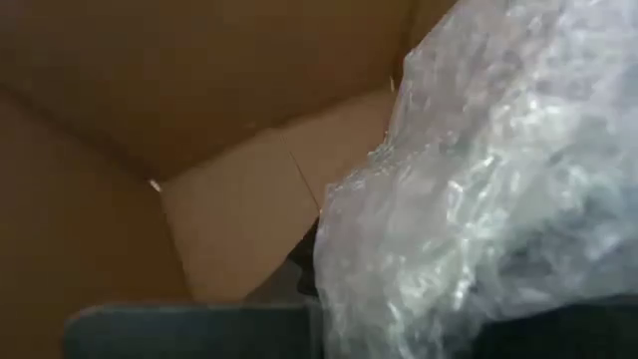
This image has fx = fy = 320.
The range from the camera to pixel (307, 334) is 3.4cm.
From where the picture was taken, pixel (270, 338) is about 3.5cm away.
The distance from the camera to pixel (583, 321) is 3.4cm.
Depth-wise, pixel (329, 283) exceeds pixel (143, 335) by 2.8cm.
The camera's distance to pixel (464, 338) comes out to 4.1cm.
